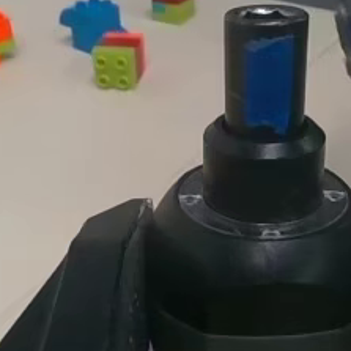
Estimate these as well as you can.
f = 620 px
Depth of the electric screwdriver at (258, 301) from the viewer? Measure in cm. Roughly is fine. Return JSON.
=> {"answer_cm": 8}
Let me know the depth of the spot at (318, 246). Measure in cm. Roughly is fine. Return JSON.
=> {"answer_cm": 8}
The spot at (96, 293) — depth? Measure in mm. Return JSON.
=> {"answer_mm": 70}
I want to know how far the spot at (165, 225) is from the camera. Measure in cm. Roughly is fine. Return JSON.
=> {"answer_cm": 9}
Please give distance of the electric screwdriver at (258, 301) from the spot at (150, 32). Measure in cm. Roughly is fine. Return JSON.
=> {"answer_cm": 55}
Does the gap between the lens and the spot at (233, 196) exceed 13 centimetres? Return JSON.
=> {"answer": false}
